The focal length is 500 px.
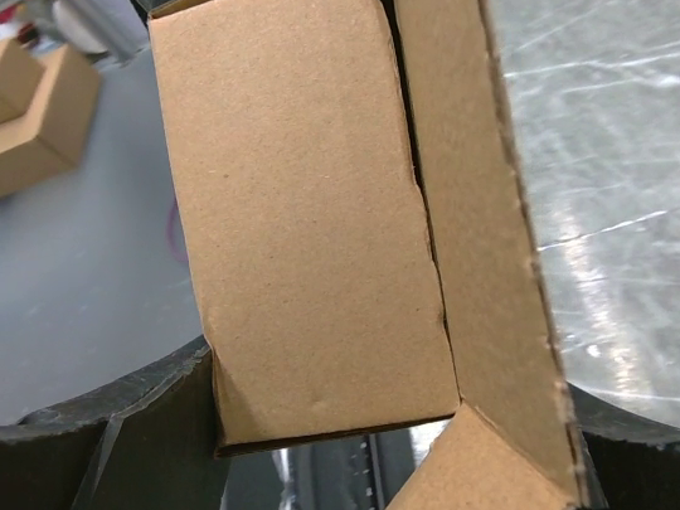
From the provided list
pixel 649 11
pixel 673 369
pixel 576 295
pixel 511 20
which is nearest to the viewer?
pixel 673 369

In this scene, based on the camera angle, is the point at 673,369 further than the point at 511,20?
No

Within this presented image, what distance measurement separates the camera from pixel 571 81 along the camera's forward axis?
0.421 metres

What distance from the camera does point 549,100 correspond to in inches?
16.59

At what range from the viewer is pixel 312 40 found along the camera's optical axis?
11.2cm

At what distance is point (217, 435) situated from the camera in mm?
114

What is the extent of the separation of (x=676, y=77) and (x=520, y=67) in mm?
128

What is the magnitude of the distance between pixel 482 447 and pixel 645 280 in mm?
303

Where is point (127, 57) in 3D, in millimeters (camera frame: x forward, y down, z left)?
(764, -296, 317)

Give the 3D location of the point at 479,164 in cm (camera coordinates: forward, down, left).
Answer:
(7.1, -1.3, -2.0)

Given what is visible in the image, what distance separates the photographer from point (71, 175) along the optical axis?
67.6 centimetres

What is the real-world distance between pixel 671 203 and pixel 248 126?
33.9 centimetres

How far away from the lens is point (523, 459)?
6.9 centimetres

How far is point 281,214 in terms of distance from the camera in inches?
4.39

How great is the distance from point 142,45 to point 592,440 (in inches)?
33.18

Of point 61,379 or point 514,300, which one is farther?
point 61,379

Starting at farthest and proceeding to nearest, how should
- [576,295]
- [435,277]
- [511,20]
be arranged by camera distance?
[511,20] → [576,295] → [435,277]

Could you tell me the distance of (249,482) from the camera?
368mm

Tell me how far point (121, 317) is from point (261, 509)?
25.6 cm

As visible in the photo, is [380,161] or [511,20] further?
[511,20]

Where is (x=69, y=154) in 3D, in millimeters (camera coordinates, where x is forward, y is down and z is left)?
(676, -133, 357)

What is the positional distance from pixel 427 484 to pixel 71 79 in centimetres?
78.9

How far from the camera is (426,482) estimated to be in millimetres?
84
